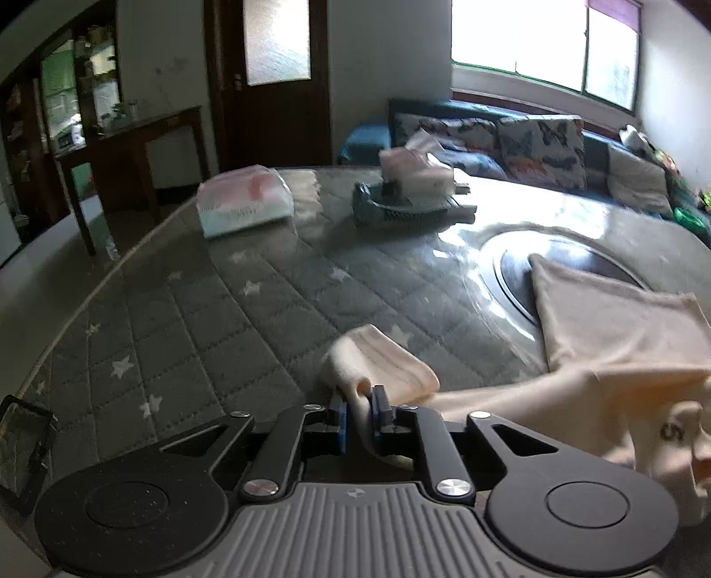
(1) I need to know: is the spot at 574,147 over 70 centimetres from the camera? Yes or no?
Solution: Yes
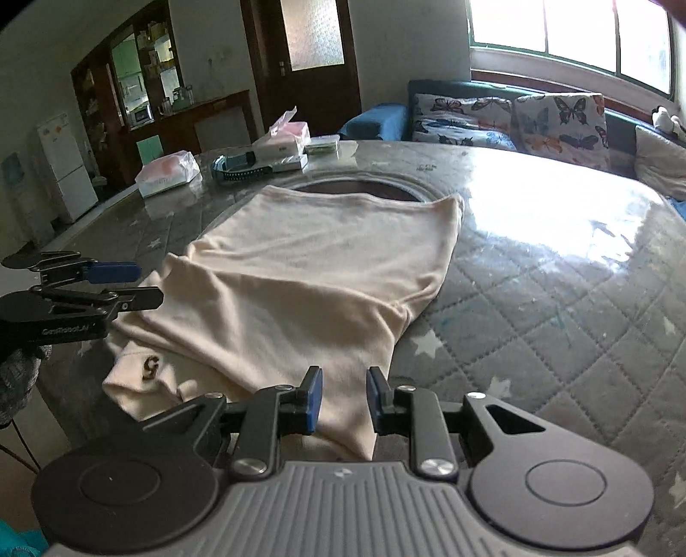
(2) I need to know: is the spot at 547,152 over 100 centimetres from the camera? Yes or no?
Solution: Yes
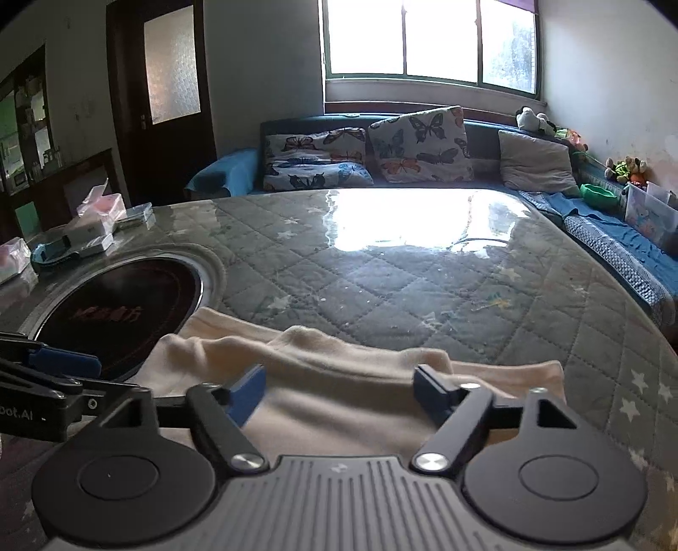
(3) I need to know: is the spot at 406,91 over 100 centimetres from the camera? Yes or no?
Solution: Yes
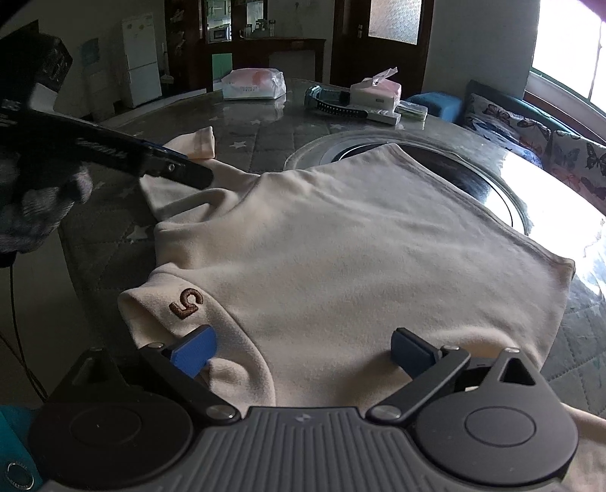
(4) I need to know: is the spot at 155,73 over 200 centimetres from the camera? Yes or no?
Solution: Yes
